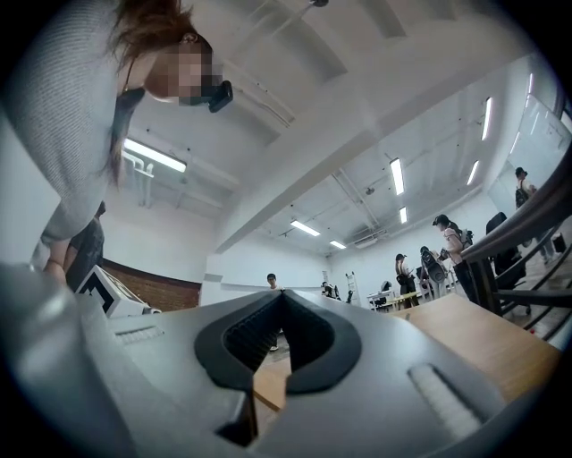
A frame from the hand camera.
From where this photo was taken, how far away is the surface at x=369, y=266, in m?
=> 4.238 m
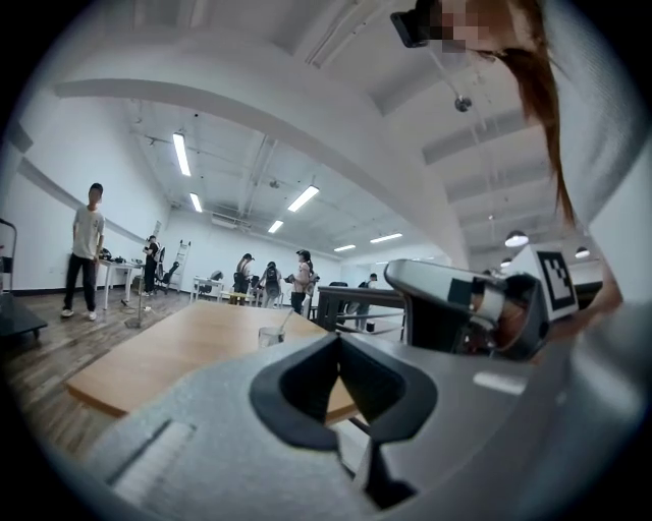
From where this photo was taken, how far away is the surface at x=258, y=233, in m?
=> 4.772 m
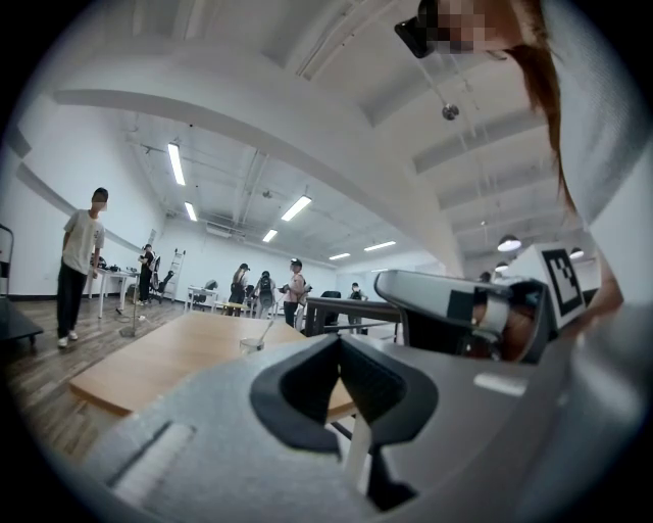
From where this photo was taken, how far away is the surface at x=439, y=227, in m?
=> 2.932 m
